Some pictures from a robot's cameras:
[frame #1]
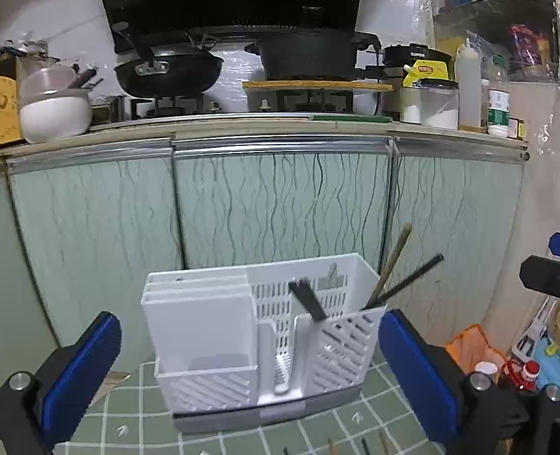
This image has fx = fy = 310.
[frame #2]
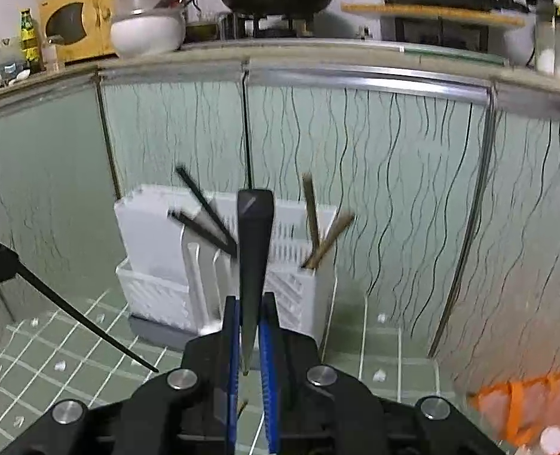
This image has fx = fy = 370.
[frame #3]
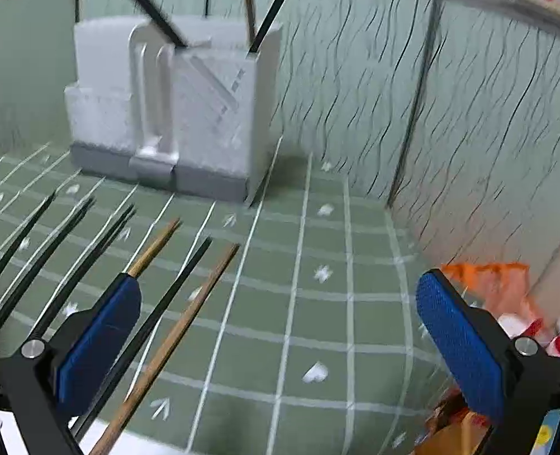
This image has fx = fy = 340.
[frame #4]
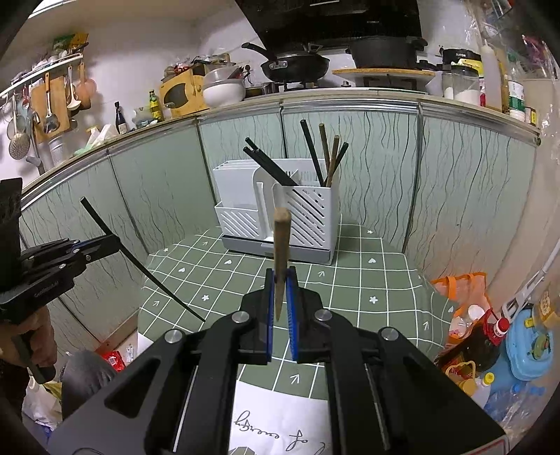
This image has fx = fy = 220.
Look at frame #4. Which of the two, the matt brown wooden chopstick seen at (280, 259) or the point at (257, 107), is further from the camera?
the point at (257, 107)

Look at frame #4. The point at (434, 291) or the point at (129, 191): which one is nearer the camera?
the point at (434, 291)

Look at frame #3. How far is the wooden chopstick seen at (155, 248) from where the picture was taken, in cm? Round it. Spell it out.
thirty centimetres

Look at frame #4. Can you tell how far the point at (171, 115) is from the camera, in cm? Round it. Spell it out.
one hundred ten centimetres

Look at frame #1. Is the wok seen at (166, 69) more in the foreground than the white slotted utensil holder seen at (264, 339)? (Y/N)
N

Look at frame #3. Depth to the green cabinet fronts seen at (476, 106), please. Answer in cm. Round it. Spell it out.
fifty-one centimetres

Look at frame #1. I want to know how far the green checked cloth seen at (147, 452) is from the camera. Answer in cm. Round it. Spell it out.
twenty-seven centimetres

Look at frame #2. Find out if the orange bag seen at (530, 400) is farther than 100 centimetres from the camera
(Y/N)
N

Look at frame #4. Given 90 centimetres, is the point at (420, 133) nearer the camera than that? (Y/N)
Y

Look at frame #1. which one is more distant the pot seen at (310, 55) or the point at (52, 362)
the pot seen at (310, 55)

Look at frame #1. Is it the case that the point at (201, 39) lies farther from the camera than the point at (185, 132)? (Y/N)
Y

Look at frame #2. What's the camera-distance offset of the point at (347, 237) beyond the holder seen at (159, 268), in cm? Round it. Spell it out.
thirty-two centimetres

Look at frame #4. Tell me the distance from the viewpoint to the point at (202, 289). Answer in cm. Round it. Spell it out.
thirty-nine centimetres

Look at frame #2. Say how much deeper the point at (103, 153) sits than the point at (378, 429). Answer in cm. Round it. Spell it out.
eighty-six centimetres

